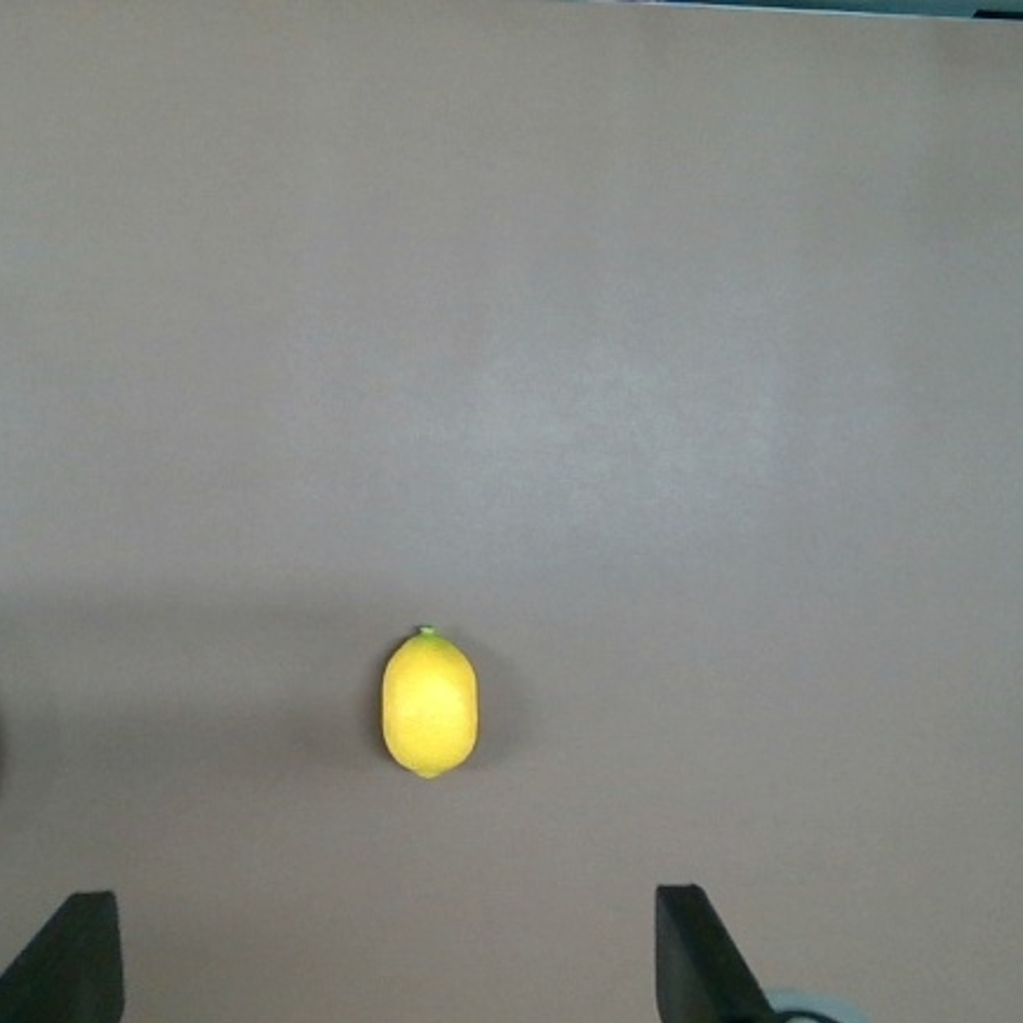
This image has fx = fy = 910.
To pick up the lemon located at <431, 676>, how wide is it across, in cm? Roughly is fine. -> 6 centimeters
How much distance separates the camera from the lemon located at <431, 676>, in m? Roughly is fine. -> 0.55 meters
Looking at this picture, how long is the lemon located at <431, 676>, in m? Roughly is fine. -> 0.09 meters
